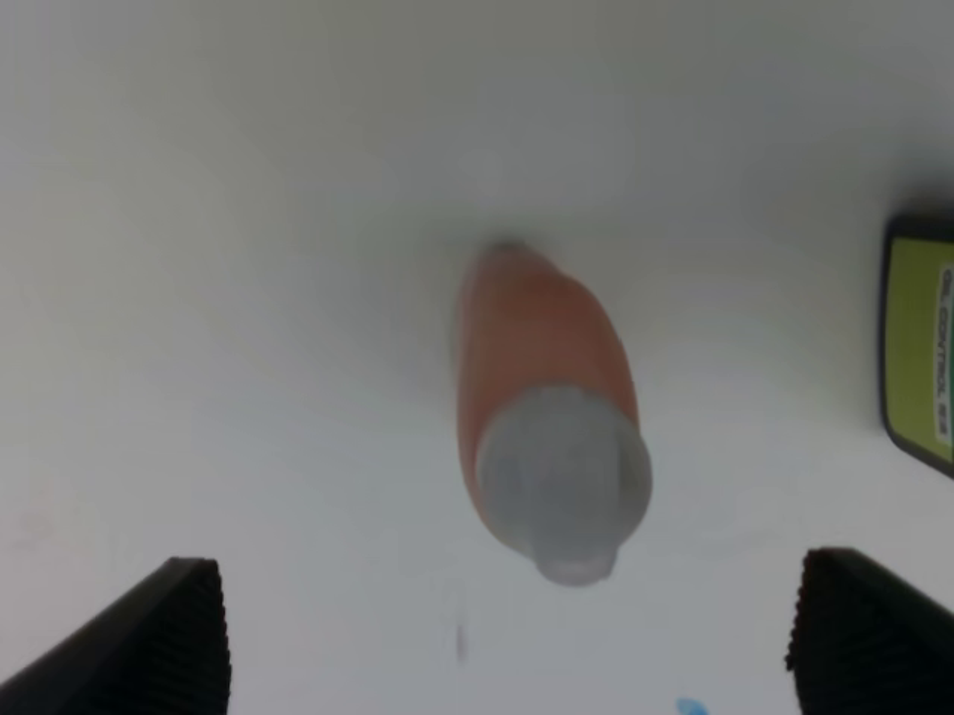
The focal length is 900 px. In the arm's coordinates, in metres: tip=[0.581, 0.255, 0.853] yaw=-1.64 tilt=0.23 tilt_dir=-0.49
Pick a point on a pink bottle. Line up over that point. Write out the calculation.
Pink bottle: pixel (544, 395)
Spot straight below the gripper: (504, 562)
Error right in the picture ≈ 0.006 m
Error up in the picture ≈ 0.023 m
Picture right, in the arm's axes = (cos(yaw), sin(yaw)) = (cos(-1.64), sin(-1.64)) = (-0.069, -0.998)
Picture up, in the arm's axes = (-sin(yaw), cos(yaw)) = (0.998, -0.069)
Move = error right × picture right + error up × picture up = 0.006 × (-0.069, -0.998) + 0.023 × (0.998, -0.069) = (0.023, -0.008) m
Target = tip + move = (0.581, 0.255) + (0.023, -0.008) = (0.604, 0.247) m
Distance to move = √(0.023² + (-0.008)²) = 0.024 m
Already lined up (within 0.02 m)? 0.024 ≥ 0.02, so no
